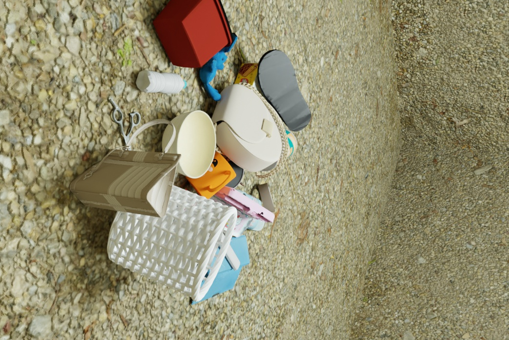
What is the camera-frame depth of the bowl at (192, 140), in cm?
100.3
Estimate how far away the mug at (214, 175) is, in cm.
105.8
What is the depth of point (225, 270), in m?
1.207
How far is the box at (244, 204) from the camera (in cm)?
116.6
